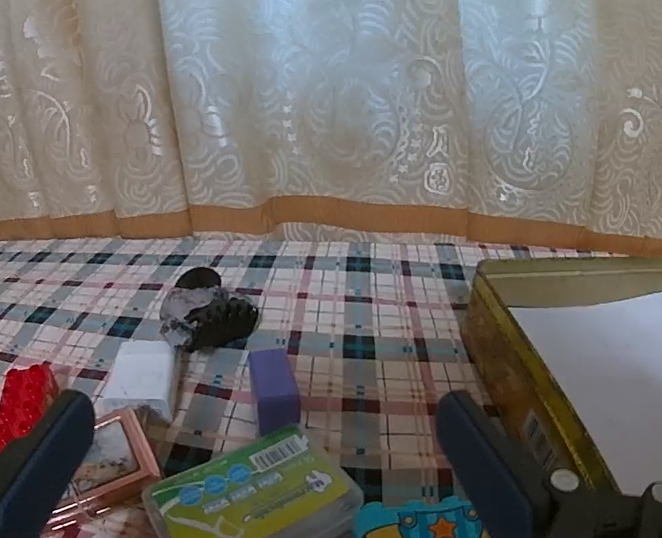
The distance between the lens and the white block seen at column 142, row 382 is 19.4 cm.
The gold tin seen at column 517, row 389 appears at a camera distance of 19.1 cm.
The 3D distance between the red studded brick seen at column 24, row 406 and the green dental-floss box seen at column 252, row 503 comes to 13.8 cm.
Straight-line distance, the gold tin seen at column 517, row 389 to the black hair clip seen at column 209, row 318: 17.3 cm.
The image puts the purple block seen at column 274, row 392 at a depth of 17.5 cm.
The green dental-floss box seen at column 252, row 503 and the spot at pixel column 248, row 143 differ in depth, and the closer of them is the green dental-floss box seen at column 252, row 503.
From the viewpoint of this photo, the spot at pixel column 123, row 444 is 15.1 cm away.
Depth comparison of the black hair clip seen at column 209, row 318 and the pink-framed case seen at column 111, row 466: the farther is the black hair clip.
